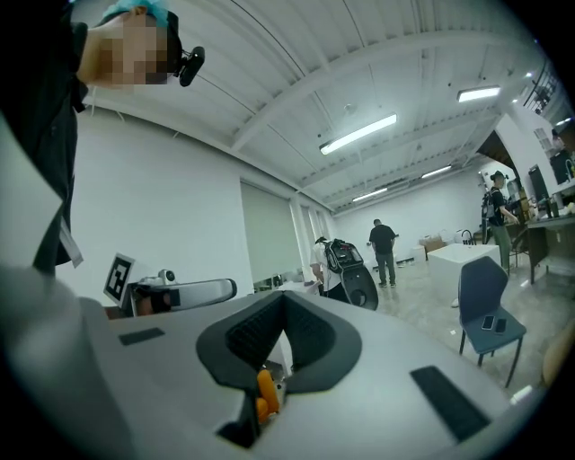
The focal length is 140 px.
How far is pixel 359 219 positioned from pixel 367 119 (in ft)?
12.02

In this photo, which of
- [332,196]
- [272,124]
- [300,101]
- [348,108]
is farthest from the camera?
[332,196]

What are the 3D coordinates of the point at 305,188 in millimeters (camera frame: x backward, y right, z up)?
(-3131, 461, 907)

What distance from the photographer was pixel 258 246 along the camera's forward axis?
2030 mm

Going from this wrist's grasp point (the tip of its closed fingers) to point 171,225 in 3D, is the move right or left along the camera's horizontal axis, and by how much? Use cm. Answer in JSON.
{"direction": "left", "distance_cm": 99.4}

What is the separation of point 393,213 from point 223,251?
5.23m

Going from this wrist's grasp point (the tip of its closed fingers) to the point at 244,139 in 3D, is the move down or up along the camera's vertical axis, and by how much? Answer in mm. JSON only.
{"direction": "up", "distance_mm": 1157}

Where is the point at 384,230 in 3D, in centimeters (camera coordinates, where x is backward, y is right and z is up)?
(-263.0, 218.3, -8.8)

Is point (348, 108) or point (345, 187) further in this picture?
point (345, 187)

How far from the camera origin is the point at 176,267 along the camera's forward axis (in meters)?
0.93

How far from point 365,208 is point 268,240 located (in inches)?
160.45

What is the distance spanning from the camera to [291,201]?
3216mm

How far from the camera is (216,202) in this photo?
4.785ft

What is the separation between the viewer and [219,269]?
1.26 m

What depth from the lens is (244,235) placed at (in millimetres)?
1666

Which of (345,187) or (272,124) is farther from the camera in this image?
(345,187)

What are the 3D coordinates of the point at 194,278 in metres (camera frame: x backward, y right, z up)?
(-1.031, -0.806, -0.466)

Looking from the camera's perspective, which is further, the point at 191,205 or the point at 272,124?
the point at 272,124

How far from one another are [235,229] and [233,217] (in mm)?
148

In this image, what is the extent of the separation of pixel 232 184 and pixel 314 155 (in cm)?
161.5

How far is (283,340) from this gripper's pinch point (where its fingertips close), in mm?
1299

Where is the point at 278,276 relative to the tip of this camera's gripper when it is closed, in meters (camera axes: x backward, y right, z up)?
(-2.035, -0.115, -0.761)

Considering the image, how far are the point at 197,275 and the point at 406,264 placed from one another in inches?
212.55

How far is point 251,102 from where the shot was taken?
1214 mm

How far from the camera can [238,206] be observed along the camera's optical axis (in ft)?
5.63

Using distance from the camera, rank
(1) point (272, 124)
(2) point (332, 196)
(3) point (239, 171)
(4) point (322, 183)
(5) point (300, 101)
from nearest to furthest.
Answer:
(5) point (300, 101) → (1) point (272, 124) → (3) point (239, 171) → (4) point (322, 183) → (2) point (332, 196)

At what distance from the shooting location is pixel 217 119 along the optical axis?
1.31 meters
